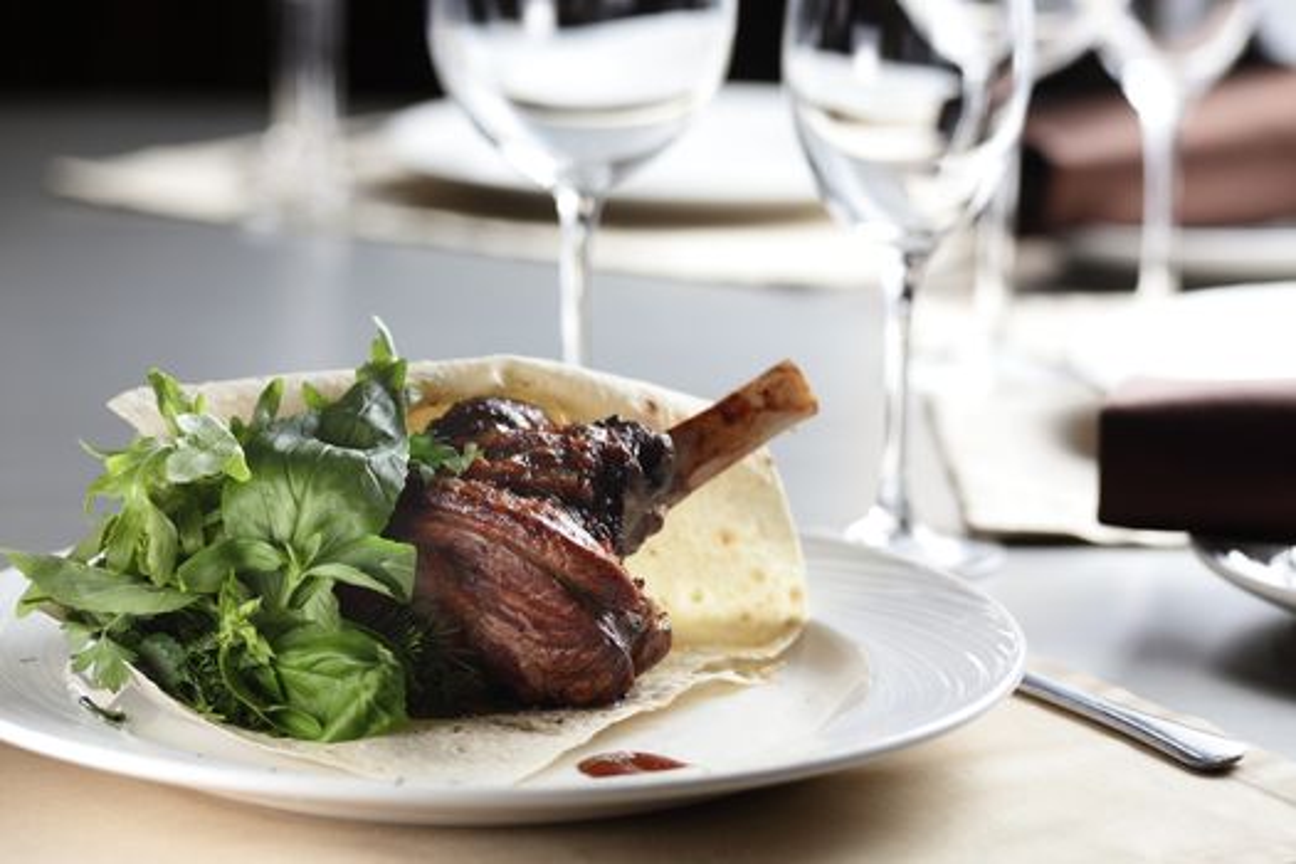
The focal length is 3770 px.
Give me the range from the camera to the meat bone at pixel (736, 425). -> 113.0 cm
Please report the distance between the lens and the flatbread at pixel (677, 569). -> 118.5 cm
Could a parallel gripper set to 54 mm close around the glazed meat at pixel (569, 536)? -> No
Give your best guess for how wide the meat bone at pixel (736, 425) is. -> 1.7 cm
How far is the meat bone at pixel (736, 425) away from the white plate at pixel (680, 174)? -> 92.8 cm
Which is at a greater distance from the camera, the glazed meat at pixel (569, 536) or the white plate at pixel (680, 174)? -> The white plate
